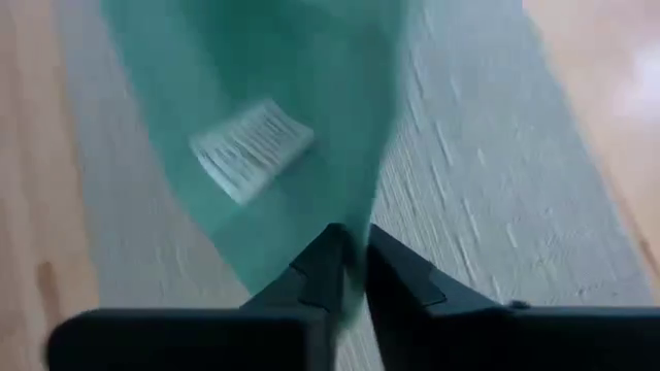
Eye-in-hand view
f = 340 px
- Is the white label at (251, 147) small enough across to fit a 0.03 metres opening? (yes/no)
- no
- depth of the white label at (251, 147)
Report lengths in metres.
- about 0.236 metres
